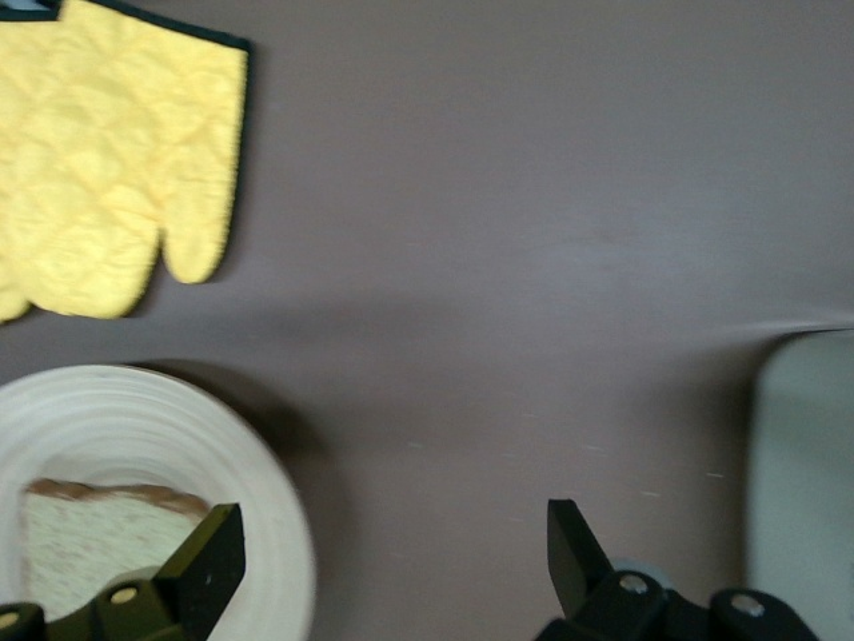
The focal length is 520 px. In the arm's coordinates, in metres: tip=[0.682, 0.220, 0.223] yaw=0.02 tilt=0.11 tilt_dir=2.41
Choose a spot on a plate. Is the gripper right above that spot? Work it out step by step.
Plate: at (87, 423)
Going straight down, the gripper lands at: (436, 389)
Gap right in the image: about -0.253 m
Gap up in the image: about -0.021 m
Image right, in the arm's axes = (cos(yaw), sin(yaw)) = (cos(0.02), sin(0.02)) = (1.000, 0.020)
Image up, in the arm's axes = (-sin(yaw), cos(yaw)) = (-0.020, 1.000)
Move = gap right * image right + gap up * image up = -0.253 * (1.000, 0.020) + (-0.021) * (-0.020, 1.000) = (-0.253, -0.026) m
Target = tip + move = (0.682, 0.220) + (-0.253, -0.026) = (0.429, 0.194) m
Distance to move = sqrt((-0.253)^2 + (-0.026)^2) = 0.254 m
Lined up (within 0.02 m)? 0.254 >= 0.02, so no
